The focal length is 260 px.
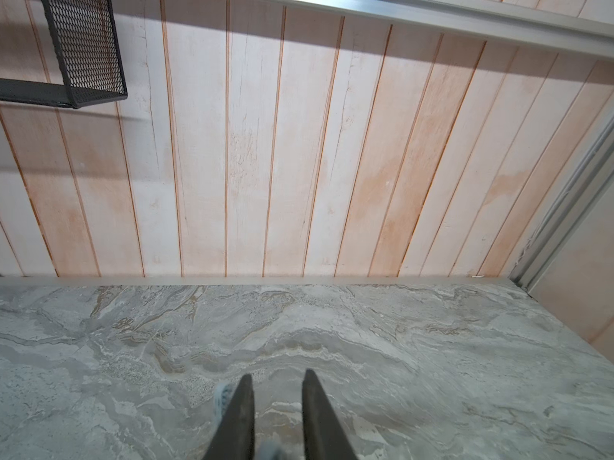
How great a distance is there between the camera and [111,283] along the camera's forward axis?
37.7 cm

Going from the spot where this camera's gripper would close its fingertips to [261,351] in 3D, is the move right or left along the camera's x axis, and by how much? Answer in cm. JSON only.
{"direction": "left", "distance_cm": 4.9}

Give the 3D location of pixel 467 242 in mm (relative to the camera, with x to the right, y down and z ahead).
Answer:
(301, 24, 527)

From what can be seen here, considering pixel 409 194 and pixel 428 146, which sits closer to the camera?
pixel 428 146

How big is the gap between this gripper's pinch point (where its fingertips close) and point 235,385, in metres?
0.23

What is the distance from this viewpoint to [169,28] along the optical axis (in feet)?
0.94

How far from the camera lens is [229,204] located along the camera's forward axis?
39.2 cm

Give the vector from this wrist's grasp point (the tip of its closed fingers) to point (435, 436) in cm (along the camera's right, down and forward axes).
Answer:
(14.5, 15.2, 19.1)

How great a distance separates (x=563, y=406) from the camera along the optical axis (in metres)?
0.35

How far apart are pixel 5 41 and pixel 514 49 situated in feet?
2.03

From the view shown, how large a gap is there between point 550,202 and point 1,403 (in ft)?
2.73

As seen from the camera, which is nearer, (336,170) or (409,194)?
(336,170)

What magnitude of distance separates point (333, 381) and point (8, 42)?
518 millimetres

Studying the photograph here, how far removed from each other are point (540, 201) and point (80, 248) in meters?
0.80

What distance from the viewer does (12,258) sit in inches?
13.88

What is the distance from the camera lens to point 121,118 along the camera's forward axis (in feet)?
1.02

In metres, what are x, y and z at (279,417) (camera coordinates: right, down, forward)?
(-0.030, 0.185, 0.265)

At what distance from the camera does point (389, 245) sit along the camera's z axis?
0.49 metres

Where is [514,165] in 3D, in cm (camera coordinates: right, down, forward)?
(33.8, -9.8, 47.0)

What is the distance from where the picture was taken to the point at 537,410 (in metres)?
0.34

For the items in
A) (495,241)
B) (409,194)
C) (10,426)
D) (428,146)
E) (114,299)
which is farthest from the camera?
(495,241)

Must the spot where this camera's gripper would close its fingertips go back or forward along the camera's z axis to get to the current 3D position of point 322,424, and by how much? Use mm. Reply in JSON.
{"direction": "back", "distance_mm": 26}

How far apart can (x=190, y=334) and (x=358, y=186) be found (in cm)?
32.0

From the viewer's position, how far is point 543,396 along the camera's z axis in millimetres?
352

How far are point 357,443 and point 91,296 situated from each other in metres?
0.38

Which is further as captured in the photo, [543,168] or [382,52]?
[543,168]

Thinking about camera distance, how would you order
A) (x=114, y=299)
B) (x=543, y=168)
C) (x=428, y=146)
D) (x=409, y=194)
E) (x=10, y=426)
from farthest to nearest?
(x=543, y=168)
(x=409, y=194)
(x=428, y=146)
(x=114, y=299)
(x=10, y=426)
